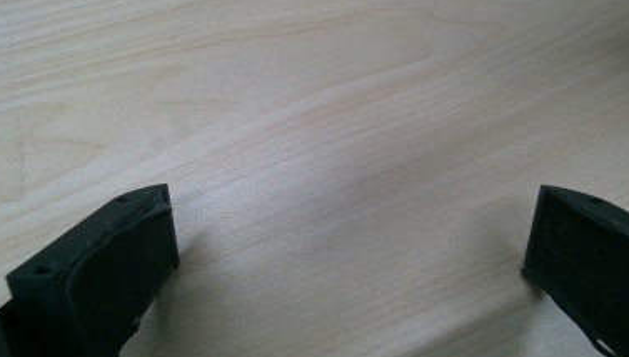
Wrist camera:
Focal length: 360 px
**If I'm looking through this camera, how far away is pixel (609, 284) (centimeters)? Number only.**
6.6

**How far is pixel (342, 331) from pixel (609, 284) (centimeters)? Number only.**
5.7

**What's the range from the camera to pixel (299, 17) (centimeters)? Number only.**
14.1

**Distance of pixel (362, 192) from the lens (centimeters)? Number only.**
10.8

